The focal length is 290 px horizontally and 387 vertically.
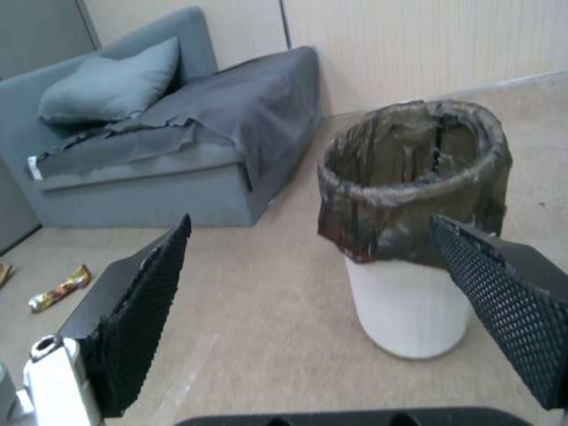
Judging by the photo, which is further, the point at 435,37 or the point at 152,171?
the point at 435,37

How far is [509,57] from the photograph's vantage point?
116.0 centimetres

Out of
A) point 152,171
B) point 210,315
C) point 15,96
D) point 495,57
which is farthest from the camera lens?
point 15,96

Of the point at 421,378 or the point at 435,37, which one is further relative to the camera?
the point at 435,37

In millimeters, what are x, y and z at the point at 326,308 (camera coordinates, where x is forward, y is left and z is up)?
(639, -92, -147)

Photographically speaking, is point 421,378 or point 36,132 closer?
point 421,378

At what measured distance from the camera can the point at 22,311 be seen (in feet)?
3.405

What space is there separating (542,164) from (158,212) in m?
1.238

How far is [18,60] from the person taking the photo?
61.03 inches

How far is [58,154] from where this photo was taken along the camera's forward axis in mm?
1218

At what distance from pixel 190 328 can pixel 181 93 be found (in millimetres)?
924

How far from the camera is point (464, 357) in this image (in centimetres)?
47.4

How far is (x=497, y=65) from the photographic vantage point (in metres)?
1.185

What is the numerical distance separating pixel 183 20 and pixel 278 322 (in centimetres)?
135.7

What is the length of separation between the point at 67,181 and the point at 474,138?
1.482 meters

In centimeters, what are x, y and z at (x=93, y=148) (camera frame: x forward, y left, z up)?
(111.9, 73.9, 20.5)

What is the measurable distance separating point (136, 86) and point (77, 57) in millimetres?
847

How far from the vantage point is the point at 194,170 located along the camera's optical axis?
3.188ft

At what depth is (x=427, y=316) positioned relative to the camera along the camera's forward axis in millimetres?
432

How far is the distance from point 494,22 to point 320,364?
1.231 m

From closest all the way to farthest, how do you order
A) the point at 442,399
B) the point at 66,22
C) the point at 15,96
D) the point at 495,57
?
the point at 442,399, the point at 495,57, the point at 15,96, the point at 66,22

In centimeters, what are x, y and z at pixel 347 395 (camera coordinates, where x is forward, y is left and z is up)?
(48.9, -10.5, -22.2)

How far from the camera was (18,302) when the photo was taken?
1099 mm
